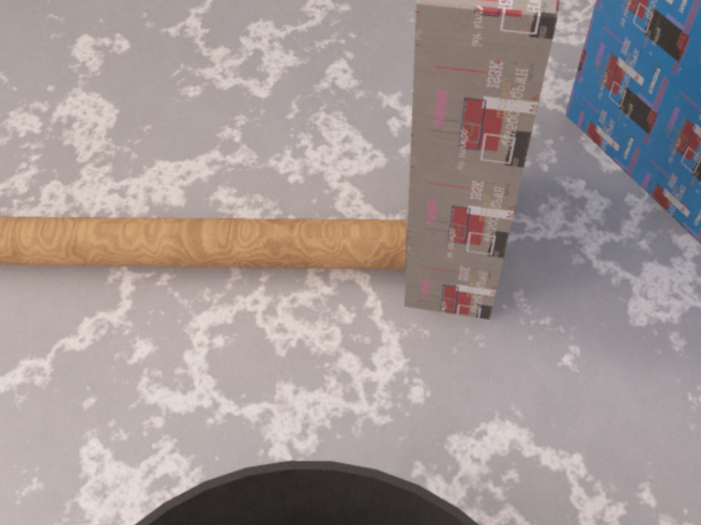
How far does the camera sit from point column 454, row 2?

Maybe 26.0 cm.

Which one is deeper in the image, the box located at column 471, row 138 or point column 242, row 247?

Looks like point column 242, row 247.

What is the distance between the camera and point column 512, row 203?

The depth is 33.8 cm.

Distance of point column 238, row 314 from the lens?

It's roughly 43.0 cm from the lens.

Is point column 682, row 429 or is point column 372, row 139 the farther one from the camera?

Point column 372, row 139 is deeper.

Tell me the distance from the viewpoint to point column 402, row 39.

It's 52.2 cm away.

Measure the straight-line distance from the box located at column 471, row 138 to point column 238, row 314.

Roughly 17.0 cm.

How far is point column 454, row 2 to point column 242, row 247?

The distance is about 19.7 cm.

